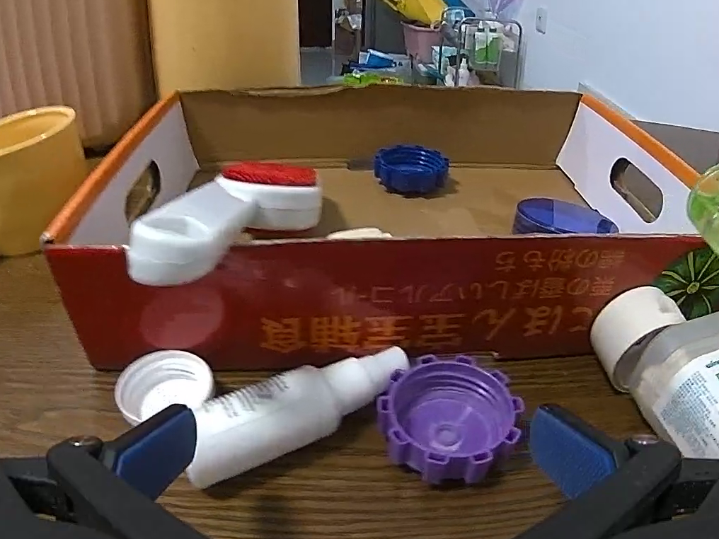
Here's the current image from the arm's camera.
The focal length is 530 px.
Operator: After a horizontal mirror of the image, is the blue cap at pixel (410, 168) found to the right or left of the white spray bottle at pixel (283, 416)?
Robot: left
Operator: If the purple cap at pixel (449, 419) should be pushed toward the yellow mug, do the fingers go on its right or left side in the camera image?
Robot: right
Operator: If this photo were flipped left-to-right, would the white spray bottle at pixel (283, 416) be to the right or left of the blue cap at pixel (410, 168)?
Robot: right
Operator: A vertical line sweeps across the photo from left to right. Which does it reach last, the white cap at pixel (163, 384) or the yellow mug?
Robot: the white cap
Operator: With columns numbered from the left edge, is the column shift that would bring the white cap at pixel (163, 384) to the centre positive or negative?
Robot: positive
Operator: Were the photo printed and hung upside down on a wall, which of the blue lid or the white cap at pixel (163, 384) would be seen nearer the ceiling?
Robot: the white cap
